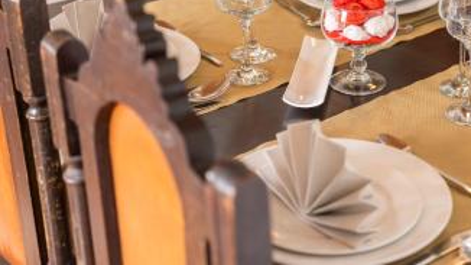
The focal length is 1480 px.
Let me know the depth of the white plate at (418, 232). 6ft
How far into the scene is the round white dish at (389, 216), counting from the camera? 6ft
